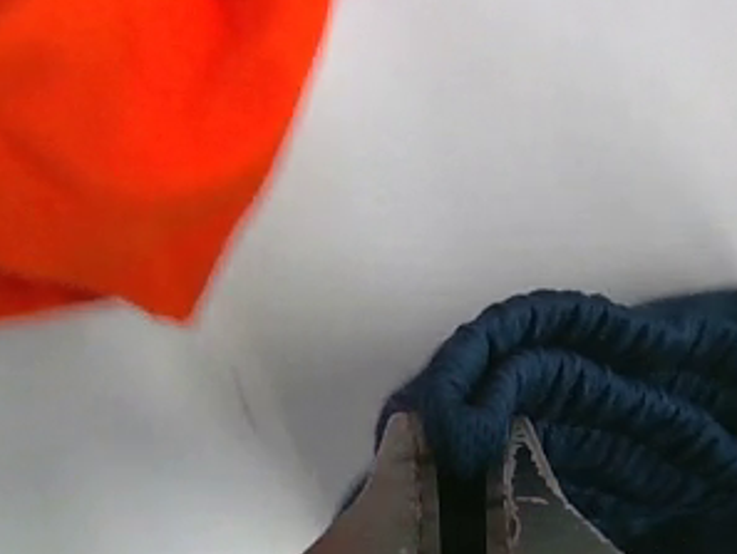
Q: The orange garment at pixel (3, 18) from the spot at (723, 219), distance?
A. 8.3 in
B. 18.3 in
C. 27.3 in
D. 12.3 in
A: D
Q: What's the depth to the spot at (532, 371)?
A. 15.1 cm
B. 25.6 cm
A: A
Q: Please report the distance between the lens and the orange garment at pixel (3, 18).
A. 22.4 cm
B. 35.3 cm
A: A
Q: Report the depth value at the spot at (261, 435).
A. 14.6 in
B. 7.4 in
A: A
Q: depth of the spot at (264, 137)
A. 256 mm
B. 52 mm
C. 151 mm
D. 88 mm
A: A
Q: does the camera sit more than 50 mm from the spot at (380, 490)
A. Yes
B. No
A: A
